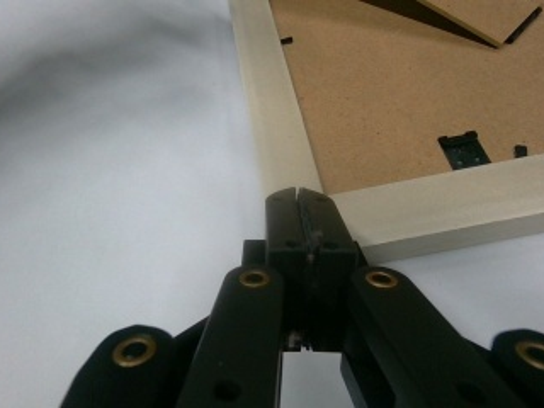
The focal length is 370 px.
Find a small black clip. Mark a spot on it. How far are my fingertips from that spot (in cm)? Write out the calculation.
Where the fingertips would meet: pixel (288, 232), depth ≈ 11.2 cm
Small black clip: pixel (463, 150), depth ≈ 15.2 cm
Forward = object depth − fingertip depth = 15.2 − 11.2 = 4.0 cm
Right of the fingertips ≈ 7.6 cm
Down from the fingertips ≈ -3.1 cm
Distance = √(forward² + right² + down²) = √(4.0² + 7.6² + (-3.1)²) = 9.1 cm
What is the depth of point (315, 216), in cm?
9.1
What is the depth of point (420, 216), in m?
0.110
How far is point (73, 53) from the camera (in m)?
0.243
